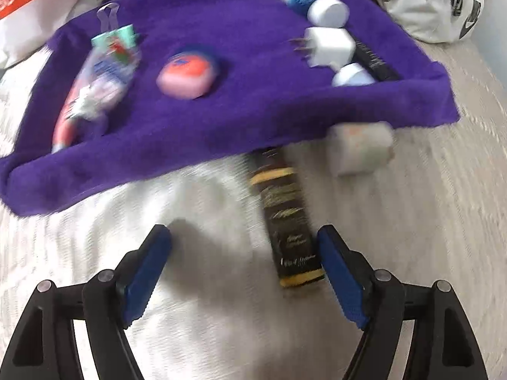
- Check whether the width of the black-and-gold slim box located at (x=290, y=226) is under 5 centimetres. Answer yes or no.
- yes
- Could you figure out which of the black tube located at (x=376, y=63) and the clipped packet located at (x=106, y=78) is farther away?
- the black tube
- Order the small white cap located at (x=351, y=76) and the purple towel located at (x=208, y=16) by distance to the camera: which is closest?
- the small white cap
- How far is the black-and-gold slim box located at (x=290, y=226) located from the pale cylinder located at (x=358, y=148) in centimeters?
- approx. 5.3 centimetres
